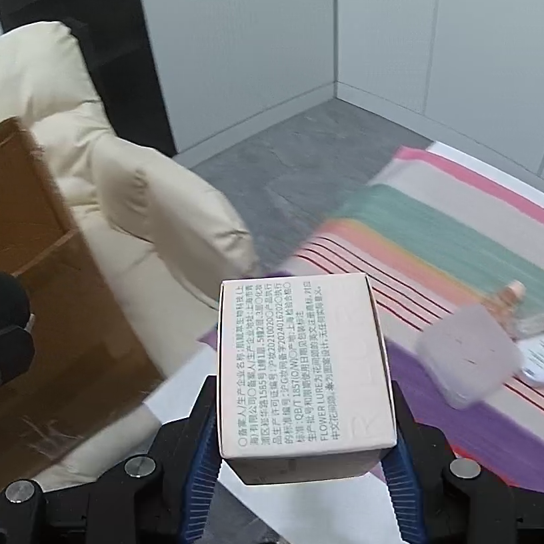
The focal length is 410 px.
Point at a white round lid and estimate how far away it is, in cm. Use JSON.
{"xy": [543, 361], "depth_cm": 33.1}
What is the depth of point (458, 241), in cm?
45.1
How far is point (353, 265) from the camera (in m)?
0.435
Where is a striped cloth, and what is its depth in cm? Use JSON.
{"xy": [496, 237], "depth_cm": 45.3}
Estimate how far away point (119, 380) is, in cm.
35.2
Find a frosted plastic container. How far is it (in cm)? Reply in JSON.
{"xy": [469, 361], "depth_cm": 33.0}
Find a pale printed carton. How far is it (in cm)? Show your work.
Location: (303, 371)
Edges: (217, 385), (388, 372)
Size in pixels = √((388 − 217)² + (385 − 372)²) = 171 px
True size ≈ 4.2 cm
Distance = focal length × true size ÷ size in pixels = 410 × 4.2 ÷ 171 = 10.1 cm
